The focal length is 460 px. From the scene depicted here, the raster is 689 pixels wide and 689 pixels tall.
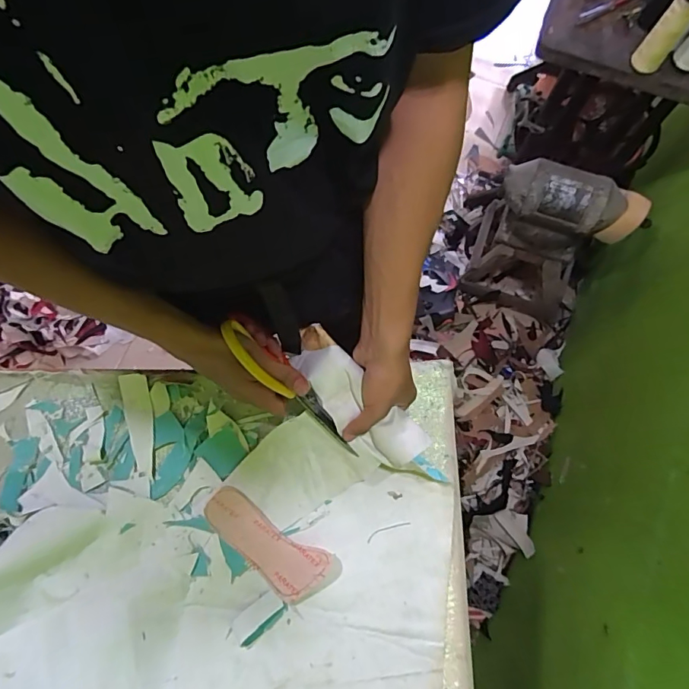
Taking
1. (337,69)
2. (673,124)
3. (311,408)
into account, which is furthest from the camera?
(673,124)

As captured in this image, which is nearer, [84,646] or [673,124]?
[84,646]

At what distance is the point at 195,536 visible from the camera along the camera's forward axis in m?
0.559

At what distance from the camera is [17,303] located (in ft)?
4.774

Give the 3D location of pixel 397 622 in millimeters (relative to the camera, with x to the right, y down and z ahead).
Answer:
(60, 316, 528)

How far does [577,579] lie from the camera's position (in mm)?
852

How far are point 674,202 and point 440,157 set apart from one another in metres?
0.970

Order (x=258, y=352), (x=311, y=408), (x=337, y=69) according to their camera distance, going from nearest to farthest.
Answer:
(x=337, y=69), (x=258, y=352), (x=311, y=408)

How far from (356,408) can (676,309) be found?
73.5cm

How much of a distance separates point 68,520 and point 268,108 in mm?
532

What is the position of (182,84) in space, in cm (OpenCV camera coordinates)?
(-7.7, -12.3, 22.1)

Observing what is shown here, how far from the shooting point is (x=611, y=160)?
1.175 metres

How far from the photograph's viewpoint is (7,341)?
4.656 ft

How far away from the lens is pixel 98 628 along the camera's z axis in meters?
0.516

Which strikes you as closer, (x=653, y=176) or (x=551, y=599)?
(x=551, y=599)

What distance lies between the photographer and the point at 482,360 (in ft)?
4.509

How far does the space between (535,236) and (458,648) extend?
889 mm

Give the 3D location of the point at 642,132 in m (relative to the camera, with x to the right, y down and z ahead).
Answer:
(0.701, -0.498, 1.094)

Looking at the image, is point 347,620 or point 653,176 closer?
point 347,620

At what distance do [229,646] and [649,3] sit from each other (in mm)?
1114

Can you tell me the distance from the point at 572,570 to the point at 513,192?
30.75 inches

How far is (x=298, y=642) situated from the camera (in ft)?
1.731

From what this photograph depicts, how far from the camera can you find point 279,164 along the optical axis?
0.317 meters
